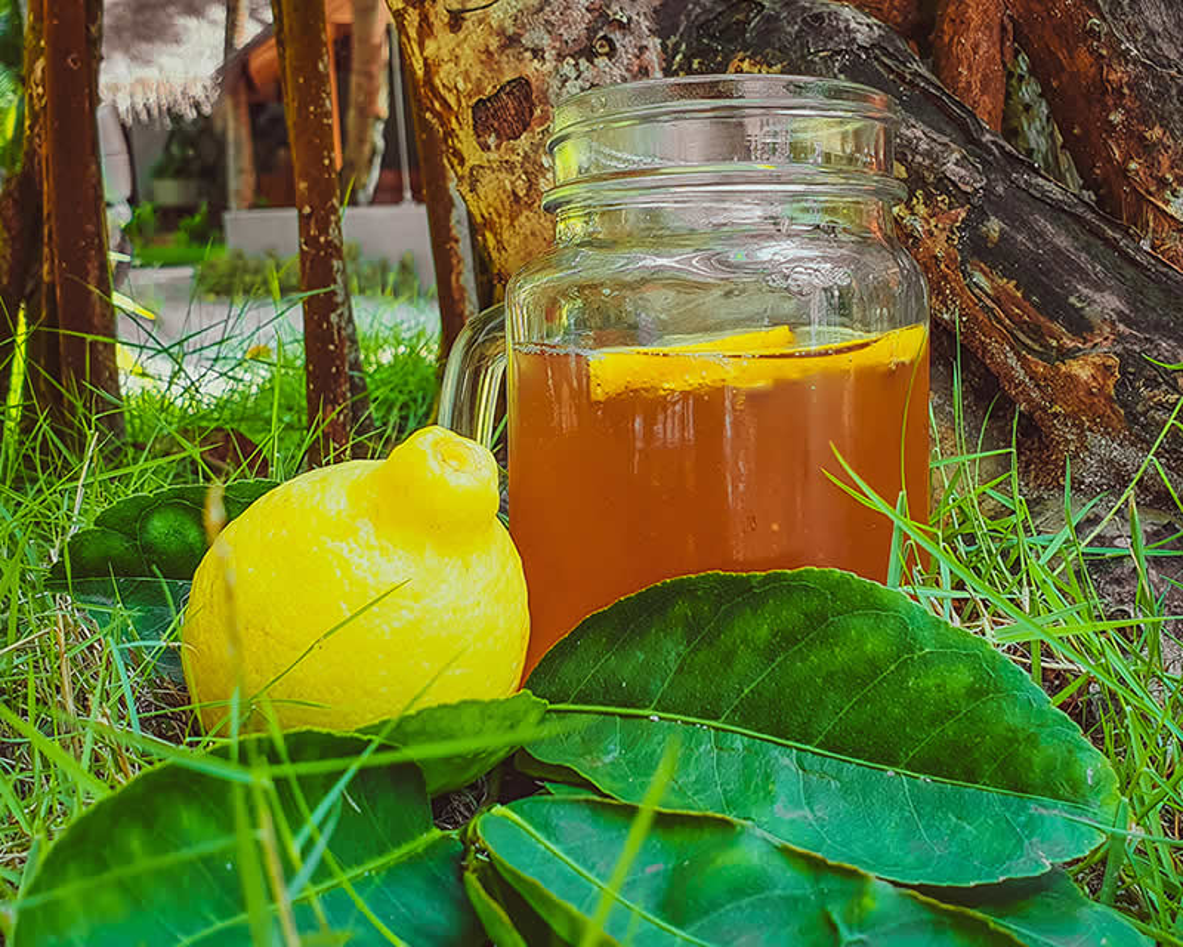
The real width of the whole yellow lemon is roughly 5.9 centimetres.
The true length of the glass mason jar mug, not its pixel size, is 12.5 centimetres.
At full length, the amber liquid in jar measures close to 8.0 centimetres.
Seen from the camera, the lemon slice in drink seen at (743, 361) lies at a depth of 34.0 centimetres.
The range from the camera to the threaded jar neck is 35.1 centimetres.
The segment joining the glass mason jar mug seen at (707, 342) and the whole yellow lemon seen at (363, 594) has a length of 8.6 centimetres.
